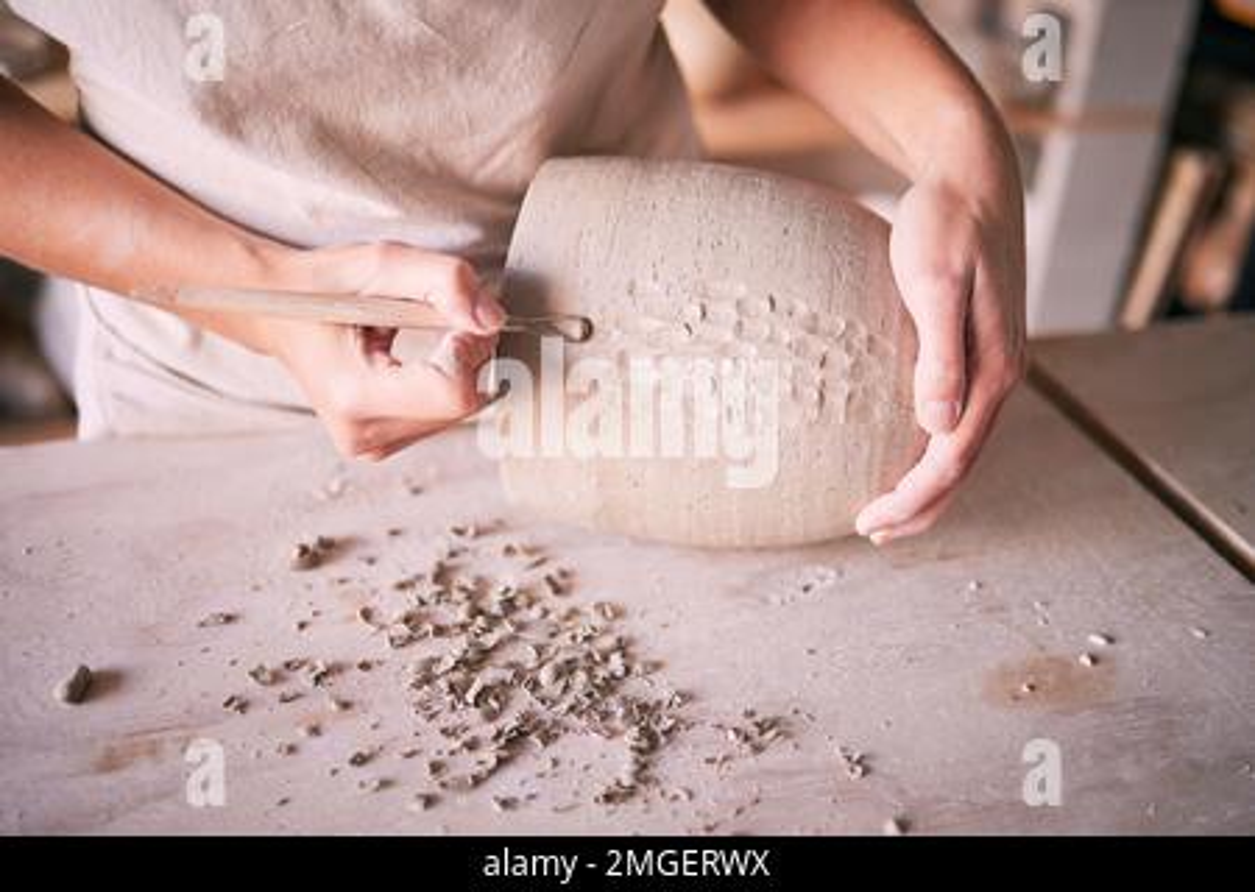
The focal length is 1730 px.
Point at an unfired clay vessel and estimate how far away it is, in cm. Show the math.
Pixel: (715, 310)
Opposite edges: (531, 188), (888, 489)
Size in the image = sqrt((888 - 531)**2 + (489 - 188)**2) = 467 px
Physical size ~ 22.0 cm
Distance = focal length * physical size / size in the image = 1730 * 22.0 / 467 = 81.5 cm
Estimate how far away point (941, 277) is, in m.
0.806
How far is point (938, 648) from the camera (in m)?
0.812
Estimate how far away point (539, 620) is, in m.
0.826
